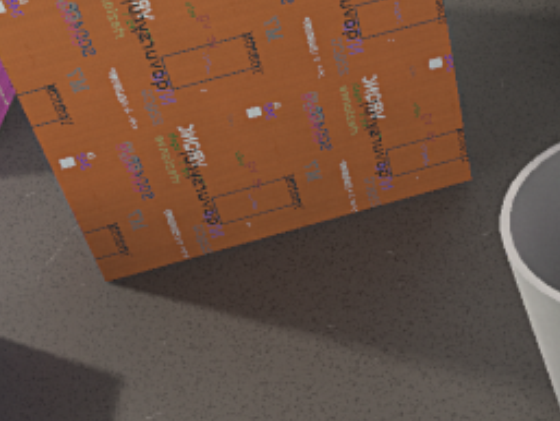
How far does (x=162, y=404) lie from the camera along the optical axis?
0.509m

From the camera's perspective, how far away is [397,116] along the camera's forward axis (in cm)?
52.6

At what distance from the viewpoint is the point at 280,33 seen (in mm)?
489

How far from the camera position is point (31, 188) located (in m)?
0.618

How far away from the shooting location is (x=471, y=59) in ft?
2.022

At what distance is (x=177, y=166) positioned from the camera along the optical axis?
0.525 m

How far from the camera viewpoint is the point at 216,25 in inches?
18.98

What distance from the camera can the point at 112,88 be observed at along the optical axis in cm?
49.4

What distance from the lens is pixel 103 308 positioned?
0.553 m
